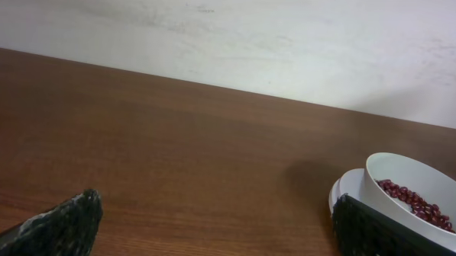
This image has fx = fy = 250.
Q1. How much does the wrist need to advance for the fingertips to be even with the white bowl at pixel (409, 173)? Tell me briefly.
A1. Around 19.1 centimeters to go.

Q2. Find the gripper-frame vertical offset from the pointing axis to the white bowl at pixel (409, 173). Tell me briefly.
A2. It's 13.6 centimeters down.

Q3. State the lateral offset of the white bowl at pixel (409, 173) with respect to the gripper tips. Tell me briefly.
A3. Should be 24.8 centimeters right.

